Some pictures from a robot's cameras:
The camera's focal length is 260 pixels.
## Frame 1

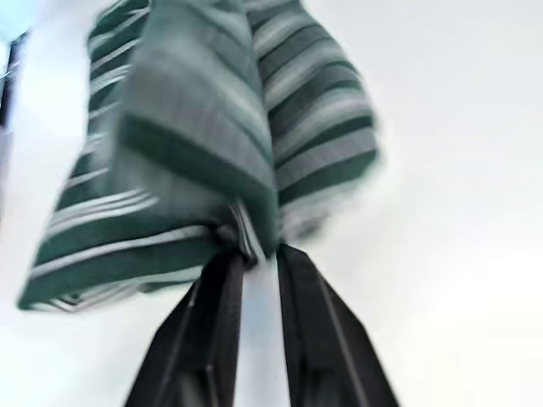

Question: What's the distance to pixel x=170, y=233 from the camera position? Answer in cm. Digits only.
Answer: 10.9

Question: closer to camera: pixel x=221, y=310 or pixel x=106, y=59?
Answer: pixel x=221, y=310

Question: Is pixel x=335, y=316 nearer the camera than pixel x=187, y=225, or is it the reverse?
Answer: pixel x=335, y=316

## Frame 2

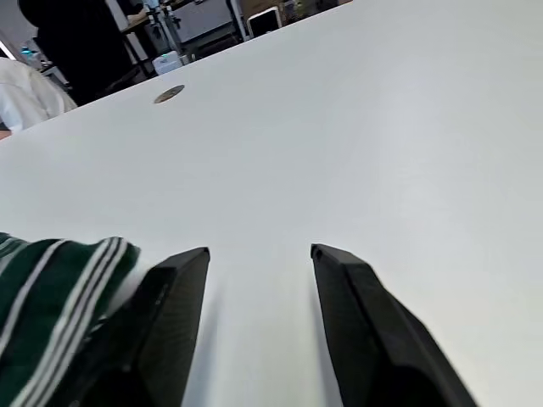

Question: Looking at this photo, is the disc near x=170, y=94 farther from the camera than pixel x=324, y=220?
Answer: Yes.

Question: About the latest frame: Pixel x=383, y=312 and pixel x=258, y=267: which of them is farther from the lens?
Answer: pixel x=258, y=267

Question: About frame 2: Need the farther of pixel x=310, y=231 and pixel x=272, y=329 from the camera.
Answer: pixel x=310, y=231

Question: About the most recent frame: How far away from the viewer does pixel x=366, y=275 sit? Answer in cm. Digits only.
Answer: 7.2

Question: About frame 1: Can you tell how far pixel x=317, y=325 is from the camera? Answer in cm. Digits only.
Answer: 6.0

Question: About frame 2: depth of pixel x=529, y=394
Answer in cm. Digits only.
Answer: 7.7

